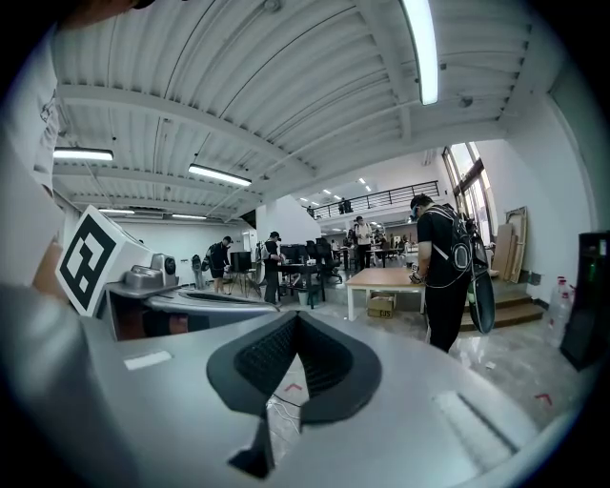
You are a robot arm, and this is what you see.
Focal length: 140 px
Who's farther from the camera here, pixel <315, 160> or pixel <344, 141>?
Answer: pixel <315, 160>
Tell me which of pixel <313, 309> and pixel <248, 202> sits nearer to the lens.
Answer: pixel <313, 309>
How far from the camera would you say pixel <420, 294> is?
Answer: ~1.86 metres
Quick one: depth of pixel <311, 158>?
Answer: ~2.56 metres
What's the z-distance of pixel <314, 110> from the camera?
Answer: ~1.45 metres
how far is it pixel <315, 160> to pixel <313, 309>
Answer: ~2.94 metres
